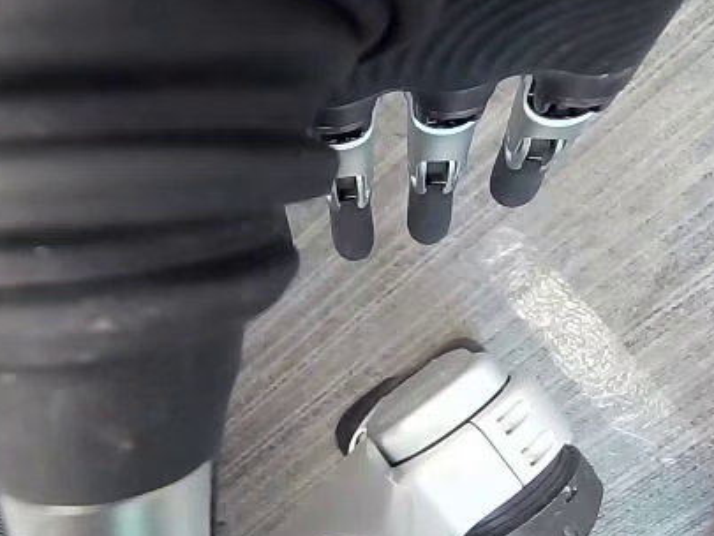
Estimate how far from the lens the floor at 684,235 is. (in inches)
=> The floor at 684,235 sits about 22.5in away.
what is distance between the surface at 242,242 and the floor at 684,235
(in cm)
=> It comes to 61.3cm.
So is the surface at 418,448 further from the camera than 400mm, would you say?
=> no
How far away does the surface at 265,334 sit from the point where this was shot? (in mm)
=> 616mm.
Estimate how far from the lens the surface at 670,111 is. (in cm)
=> Its depth is about 58.1cm.
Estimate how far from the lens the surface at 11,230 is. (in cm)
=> About 4.4cm.
